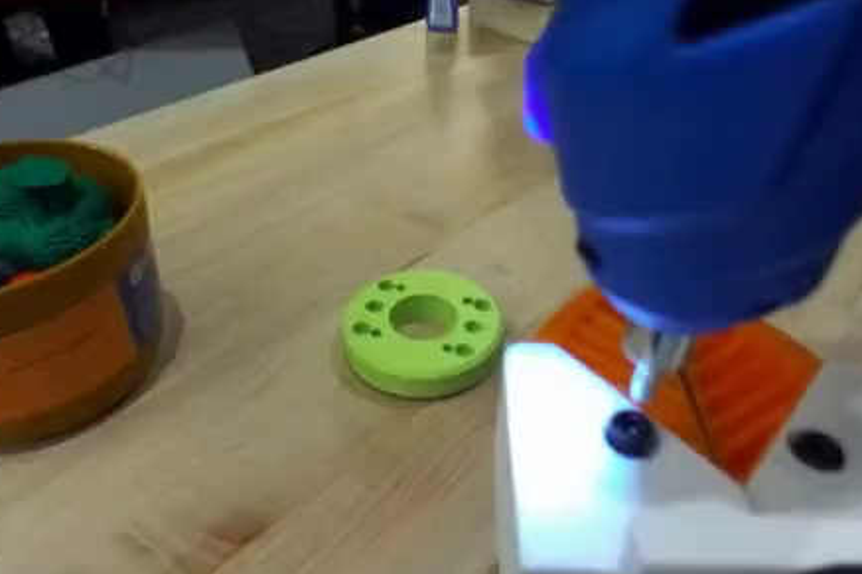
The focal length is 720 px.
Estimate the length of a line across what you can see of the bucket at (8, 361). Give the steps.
Real size ≈ 15.5 cm
Edges: (2, 144), (2, 444)
Apparent size = 444 - 144 = 300 px
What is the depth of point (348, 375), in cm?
39.0
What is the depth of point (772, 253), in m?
0.106
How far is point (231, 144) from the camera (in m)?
0.589
